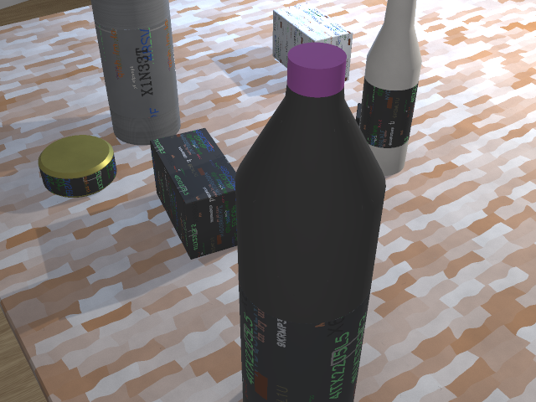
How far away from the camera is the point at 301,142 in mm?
335

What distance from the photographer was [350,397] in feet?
1.551

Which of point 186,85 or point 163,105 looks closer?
point 163,105

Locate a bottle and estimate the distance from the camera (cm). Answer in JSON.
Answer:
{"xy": [306, 239], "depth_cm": 34.8}

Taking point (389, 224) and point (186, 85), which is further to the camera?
point (186, 85)

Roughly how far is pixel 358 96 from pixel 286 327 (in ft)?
1.892

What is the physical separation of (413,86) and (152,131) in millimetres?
324

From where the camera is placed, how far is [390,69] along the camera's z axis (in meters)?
0.681

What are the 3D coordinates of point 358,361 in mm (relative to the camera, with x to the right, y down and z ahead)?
(65, 114, 457)

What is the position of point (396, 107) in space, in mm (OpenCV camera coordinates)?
(142, -103, 709)

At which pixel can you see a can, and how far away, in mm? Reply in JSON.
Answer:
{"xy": [77, 166], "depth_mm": 721}

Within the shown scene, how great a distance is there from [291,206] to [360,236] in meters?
0.046

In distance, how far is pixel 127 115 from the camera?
791 millimetres

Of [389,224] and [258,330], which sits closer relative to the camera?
[258,330]

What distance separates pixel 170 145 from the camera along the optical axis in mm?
686

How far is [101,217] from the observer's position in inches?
27.83

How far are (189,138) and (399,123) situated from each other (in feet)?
0.773

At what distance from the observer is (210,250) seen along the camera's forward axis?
2.161 feet

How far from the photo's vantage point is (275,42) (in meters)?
0.988
